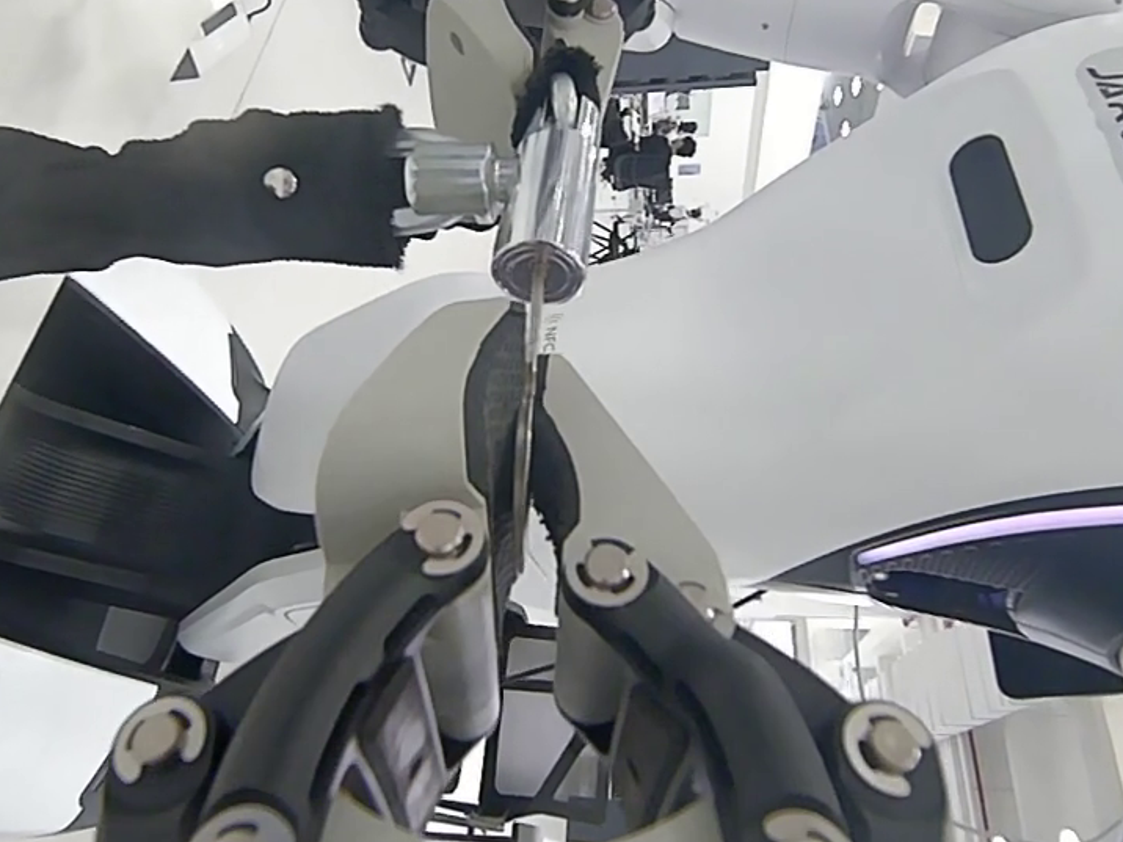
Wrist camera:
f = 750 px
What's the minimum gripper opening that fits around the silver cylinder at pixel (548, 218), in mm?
16 millimetres

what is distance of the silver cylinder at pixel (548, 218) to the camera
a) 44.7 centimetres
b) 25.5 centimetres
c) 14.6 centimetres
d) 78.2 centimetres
c

